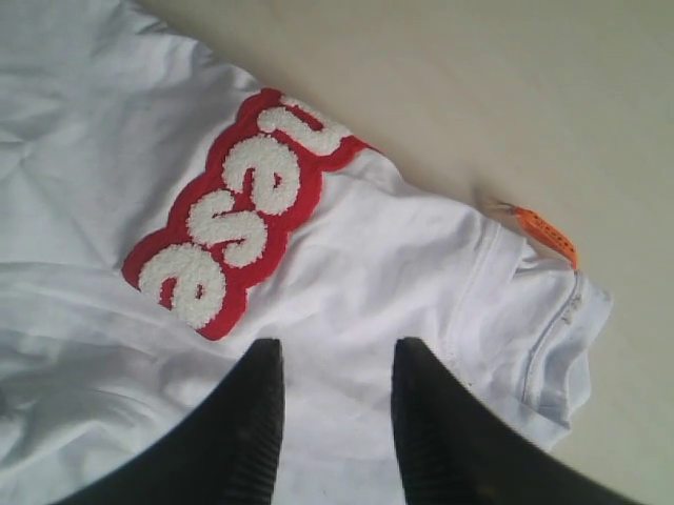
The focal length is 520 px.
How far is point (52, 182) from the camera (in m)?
0.29
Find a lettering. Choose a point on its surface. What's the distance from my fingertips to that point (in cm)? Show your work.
Where the fingertips would meet: pixel (342, 376), depth: about 12.0 cm
Lettering: pixel (238, 206), depth: about 27.7 cm
Ahead = object depth - fingertip depth = 27.7 - 12.0 = 15.7 cm
Right of the fingertips: about -5.3 cm
Down from the fingertips: about -4.6 cm
Total distance = sqrt(ahead^2 + right^2 + down^2) = sqrt(15.7^2 + (-5.3)^2 + (-4.6)^2) = 17.2 cm
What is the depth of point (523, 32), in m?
0.37
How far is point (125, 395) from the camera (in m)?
0.26
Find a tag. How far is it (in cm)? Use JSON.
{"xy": [548, 237], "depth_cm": 31.3}
